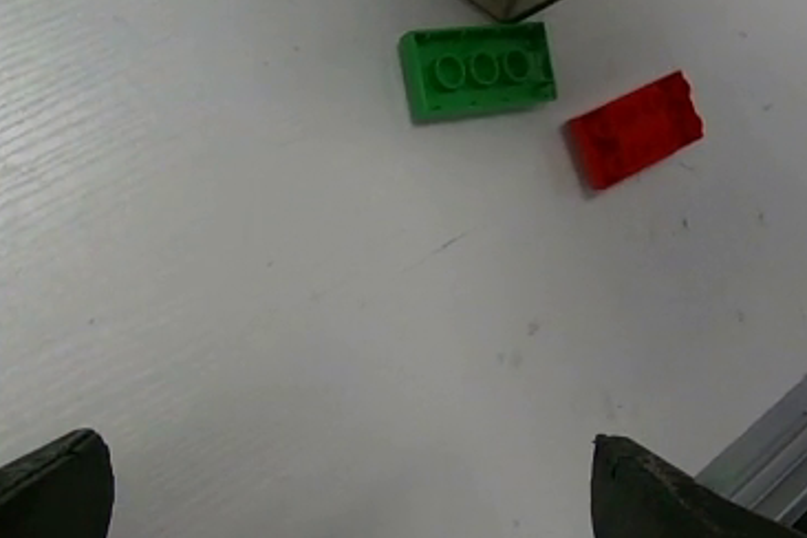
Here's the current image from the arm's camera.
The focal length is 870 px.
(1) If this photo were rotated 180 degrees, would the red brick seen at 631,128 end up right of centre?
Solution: No
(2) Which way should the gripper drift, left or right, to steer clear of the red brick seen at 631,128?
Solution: Left
